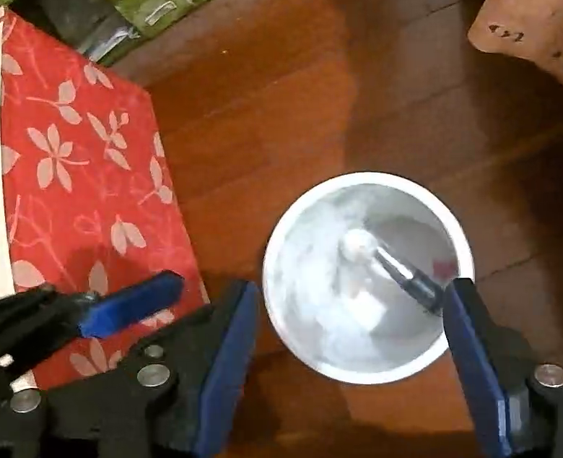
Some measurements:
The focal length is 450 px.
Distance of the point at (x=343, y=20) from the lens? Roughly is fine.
The camera is 61cm from the point at (x=343, y=20).
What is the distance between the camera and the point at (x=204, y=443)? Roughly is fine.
Looks like 7cm.
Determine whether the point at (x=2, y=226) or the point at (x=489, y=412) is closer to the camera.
The point at (x=489, y=412) is closer to the camera.
